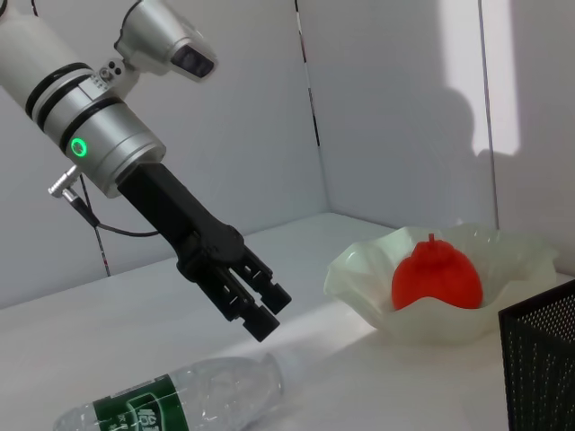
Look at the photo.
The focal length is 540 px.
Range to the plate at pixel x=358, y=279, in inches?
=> about 22.8 in
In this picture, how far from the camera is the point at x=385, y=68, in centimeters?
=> about 74.9 cm
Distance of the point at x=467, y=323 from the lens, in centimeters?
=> about 45.8 cm
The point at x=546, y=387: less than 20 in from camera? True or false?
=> true
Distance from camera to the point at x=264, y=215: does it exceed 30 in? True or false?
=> true
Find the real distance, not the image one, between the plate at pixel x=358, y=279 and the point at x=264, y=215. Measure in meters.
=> about 0.407 m
